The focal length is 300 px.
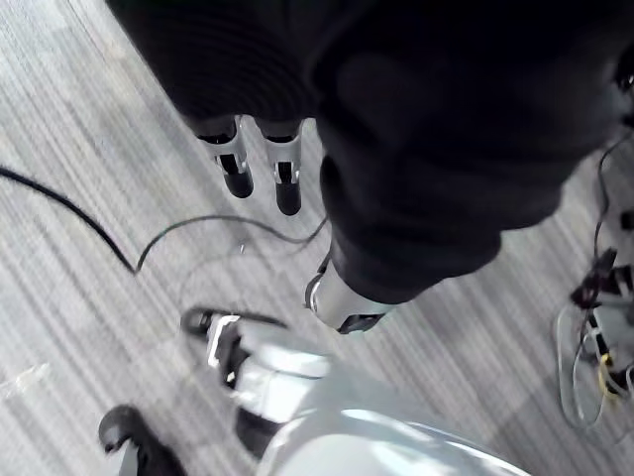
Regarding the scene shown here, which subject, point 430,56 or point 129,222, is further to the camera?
point 129,222

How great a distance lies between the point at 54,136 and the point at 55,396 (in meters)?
0.450

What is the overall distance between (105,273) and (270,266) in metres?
0.291

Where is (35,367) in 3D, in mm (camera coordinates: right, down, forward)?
(-473, 193, 482)

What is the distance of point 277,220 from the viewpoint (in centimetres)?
63.4

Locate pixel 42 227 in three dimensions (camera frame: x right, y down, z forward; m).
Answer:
(-0.487, -0.037, 0.512)

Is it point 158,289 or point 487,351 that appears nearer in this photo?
point 158,289

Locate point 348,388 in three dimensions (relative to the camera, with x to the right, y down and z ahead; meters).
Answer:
(0.021, 0.126, 0.271)

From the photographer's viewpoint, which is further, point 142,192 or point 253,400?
point 142,192

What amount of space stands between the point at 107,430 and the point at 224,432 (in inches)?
7.31

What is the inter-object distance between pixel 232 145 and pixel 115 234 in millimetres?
513

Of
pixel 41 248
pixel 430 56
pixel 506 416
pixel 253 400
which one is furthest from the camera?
pixel 506 416

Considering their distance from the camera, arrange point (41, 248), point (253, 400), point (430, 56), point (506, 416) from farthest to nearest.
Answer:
point (506, 416) → point (41, 248) → point (253, 400) → point (430, 56)

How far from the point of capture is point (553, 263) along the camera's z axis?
83.2 centimetres

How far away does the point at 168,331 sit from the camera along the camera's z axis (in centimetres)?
54.6

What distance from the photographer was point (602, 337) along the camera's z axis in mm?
793

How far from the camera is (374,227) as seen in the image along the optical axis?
83 millimetres

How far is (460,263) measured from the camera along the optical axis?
85mm

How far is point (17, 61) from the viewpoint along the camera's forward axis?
52.8 centimetres

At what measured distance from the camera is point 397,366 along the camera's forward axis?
0.664m

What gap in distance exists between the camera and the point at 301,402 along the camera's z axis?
28.3 cm

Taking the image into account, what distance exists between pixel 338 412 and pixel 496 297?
0.694 meters

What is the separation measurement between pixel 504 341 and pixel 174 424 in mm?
752
